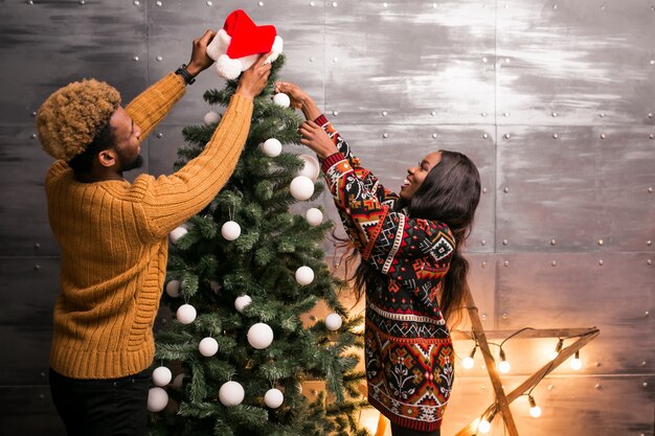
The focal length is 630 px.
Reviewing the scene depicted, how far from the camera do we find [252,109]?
6.41ft

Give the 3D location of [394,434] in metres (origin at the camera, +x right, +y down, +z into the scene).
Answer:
(0.24, 0.77, 2.23)

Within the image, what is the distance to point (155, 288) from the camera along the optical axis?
5.98ft

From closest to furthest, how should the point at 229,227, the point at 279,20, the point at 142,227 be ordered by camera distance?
the point at 142,227
the point at 229,227
the point at 279,20

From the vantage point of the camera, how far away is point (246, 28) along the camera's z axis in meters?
1.95

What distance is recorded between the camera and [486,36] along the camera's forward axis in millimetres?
3068

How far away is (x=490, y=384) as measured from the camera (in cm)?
320

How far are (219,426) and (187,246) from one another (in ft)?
1.92

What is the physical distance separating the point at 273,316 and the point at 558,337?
172 centimetres

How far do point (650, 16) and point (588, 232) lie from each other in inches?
44.4

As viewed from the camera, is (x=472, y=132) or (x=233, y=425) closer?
(x=233, y=425)

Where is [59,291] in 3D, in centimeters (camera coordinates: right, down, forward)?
(-130, 36, 304)

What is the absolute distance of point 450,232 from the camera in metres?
2.15

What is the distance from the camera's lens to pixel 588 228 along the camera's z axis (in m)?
3.19

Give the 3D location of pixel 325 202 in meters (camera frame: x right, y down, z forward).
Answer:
(-0.01, -0.08, 3.05)

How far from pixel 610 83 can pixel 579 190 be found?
1.84ft

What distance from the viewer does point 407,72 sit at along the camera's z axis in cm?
305

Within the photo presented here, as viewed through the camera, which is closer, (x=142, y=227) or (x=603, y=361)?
(x=142, y=227)

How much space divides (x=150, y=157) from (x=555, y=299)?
2.14m

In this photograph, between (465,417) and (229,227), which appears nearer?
(229,227)

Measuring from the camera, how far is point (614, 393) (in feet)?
10.7

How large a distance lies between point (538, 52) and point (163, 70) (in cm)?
182

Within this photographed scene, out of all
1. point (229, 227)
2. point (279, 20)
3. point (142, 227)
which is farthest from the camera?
point (279, 20)
